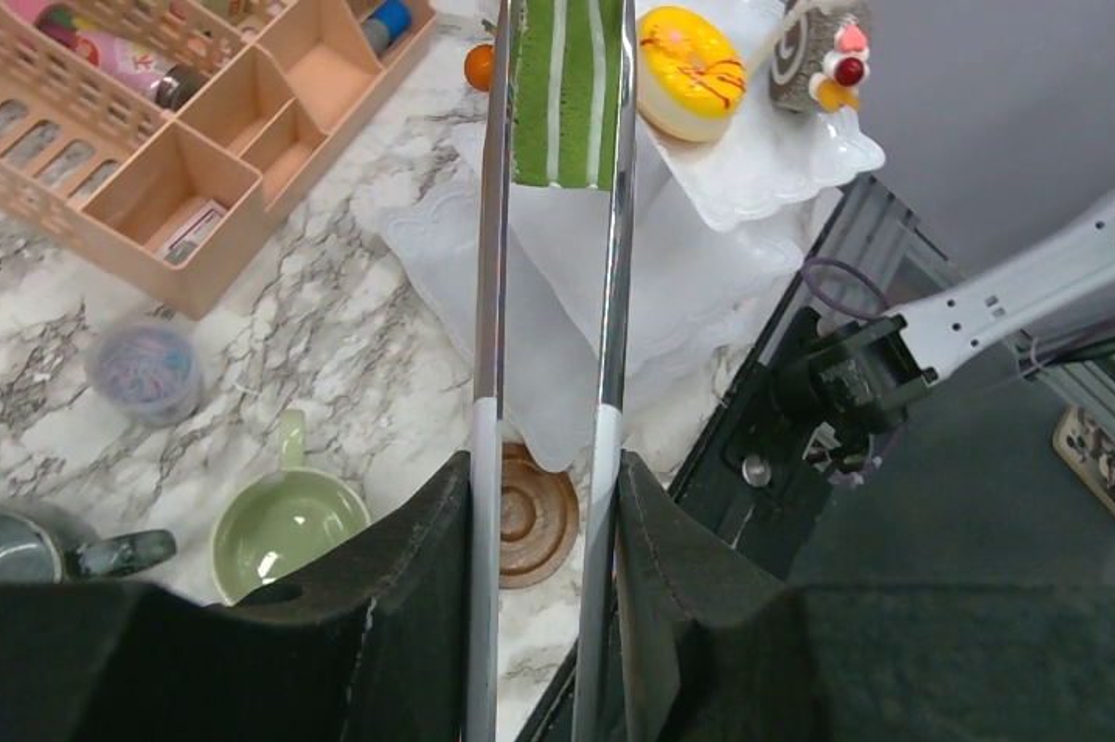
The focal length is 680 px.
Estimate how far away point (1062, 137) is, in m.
0.650
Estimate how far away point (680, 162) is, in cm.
32.9
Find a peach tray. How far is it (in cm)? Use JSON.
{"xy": [58, 107], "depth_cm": 46.7}
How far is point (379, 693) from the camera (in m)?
0.070
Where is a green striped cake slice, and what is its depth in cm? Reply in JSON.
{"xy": [566, 42], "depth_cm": 13.9}
